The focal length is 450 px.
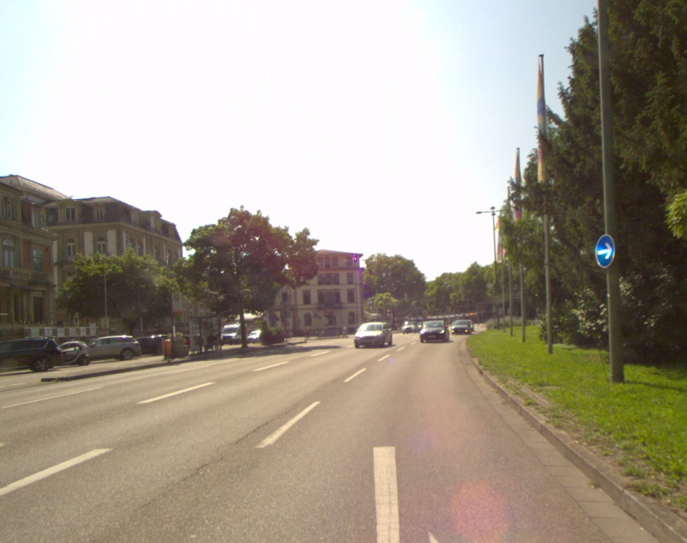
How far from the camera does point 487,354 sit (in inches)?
626

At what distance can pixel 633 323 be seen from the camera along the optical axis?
9.96 metres

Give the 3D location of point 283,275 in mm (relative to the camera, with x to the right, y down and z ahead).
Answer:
(-4389, 514, 35335)

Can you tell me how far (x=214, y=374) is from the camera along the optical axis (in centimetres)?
1601

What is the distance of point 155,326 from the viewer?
5655 centimetres

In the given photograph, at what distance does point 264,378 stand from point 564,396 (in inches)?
349

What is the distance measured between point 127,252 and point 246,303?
32.9 metres

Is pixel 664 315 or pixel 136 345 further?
pixel 136 345

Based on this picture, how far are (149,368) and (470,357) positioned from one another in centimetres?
1415

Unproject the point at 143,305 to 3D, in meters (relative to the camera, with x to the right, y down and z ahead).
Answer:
(-20.06, 3.73, 47.80)

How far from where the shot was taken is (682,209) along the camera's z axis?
21.0ft

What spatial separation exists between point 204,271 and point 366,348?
15274 millimetres

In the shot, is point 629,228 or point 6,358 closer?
point 629,228

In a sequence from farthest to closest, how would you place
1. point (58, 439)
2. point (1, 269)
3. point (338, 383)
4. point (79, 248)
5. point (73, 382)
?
point (79, 248), point (1, 269), point (73, 382), point (338, 383), point (58, 439)

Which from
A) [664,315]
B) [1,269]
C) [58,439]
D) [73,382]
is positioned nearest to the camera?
[58,439]

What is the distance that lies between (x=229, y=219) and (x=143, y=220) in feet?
117

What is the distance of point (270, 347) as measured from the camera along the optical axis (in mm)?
33364

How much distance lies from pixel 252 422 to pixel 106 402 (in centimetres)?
522

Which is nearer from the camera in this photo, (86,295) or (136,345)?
(136,345)

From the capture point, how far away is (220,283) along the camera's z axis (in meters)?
31.7

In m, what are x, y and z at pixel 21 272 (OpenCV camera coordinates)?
(-23.76, 0.31, 35.97)

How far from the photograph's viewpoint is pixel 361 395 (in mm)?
9997

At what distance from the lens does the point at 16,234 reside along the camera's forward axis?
3892 cm
